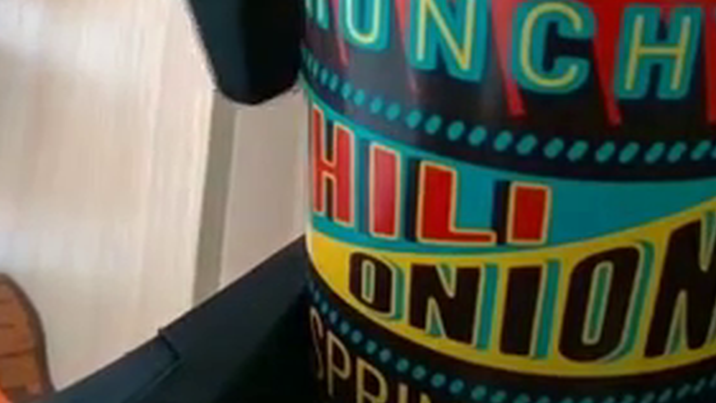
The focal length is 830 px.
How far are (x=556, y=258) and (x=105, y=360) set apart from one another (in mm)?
240

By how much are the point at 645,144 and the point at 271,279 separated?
45 millimetres

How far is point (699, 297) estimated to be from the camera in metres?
0.067

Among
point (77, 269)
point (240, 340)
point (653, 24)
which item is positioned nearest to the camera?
point (653, 24)

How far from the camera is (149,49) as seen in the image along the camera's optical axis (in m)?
0.293

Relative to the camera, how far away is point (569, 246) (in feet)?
0.210

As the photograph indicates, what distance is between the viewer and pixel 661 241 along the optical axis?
64 millimetres

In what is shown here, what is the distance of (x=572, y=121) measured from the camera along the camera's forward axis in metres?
0.059

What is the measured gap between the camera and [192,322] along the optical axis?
8.1cm

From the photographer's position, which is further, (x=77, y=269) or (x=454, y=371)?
(x=77, y=269)

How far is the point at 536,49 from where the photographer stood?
58mm

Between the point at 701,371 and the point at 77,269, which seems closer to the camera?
the point at 701,371

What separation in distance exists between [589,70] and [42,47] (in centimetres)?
30.5

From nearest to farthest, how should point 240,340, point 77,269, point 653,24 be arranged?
point 653,24 → point 240,340 → point 77,269

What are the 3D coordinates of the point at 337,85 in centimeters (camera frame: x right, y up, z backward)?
(-0.2, 1.0, -7.0)

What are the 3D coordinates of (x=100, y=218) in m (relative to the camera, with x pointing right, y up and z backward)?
(-0.086, -0.005, -0.292)

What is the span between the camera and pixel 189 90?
279 mm

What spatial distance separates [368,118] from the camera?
68mm

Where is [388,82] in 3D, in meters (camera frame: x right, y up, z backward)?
(0.003, 0.009, -0.065)

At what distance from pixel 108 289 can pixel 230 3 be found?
22.5 centimetres

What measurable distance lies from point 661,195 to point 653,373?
0.017m

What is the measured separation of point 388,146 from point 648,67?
0.070 feet

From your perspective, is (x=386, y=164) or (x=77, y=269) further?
(x=77, y=269)
